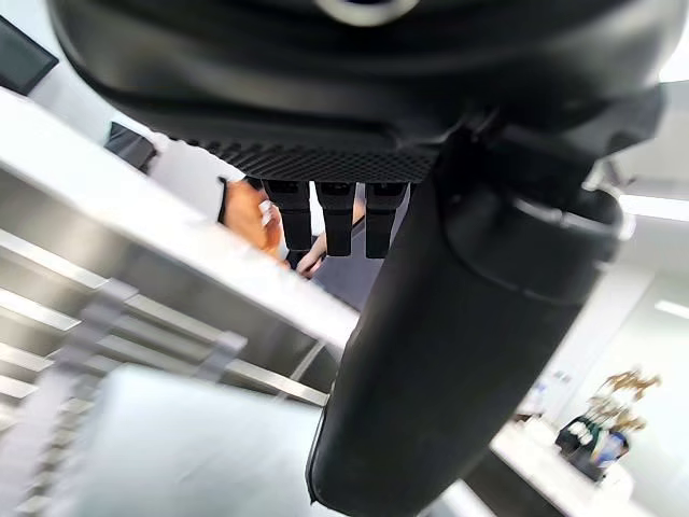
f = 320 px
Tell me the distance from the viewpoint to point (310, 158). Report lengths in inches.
2.9 inches

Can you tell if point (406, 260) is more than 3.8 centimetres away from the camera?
yep

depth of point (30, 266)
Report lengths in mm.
236 millimetres

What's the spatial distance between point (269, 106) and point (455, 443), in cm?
6.8 centimetres

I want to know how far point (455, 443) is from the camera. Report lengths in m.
0.063 metres

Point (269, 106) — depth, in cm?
4.7 centimetres

